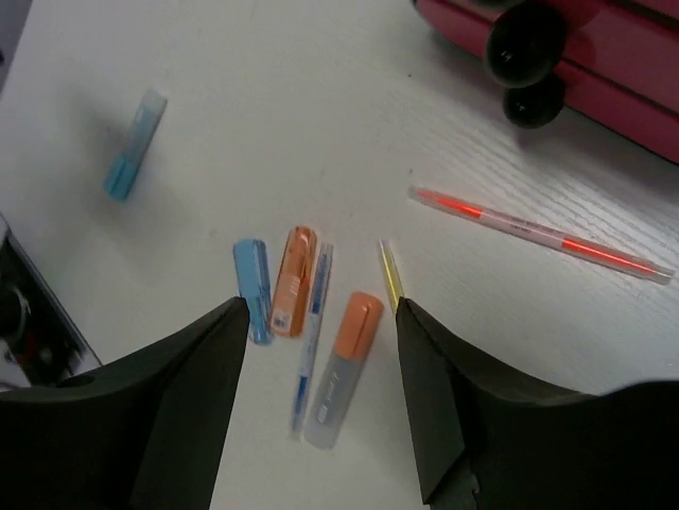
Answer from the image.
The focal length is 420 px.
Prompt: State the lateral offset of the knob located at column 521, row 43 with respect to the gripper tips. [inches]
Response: right: 3.0 inches

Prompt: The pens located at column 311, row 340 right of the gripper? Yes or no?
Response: no

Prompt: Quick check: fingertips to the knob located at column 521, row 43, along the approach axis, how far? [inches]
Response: 3.3 inches

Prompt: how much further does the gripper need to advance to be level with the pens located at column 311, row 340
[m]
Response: 0.071 meters

